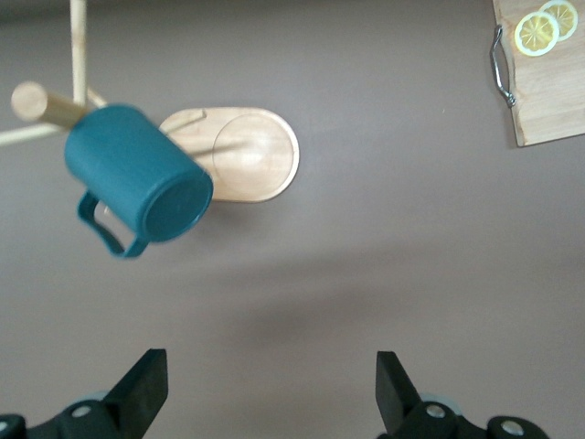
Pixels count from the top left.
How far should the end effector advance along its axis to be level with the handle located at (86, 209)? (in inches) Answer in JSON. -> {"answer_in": 5.8}
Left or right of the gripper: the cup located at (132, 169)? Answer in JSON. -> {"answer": "left"}
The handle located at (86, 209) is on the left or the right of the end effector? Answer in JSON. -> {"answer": "left"}
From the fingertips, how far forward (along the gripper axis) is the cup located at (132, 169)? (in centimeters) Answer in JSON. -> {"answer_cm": 10.5}
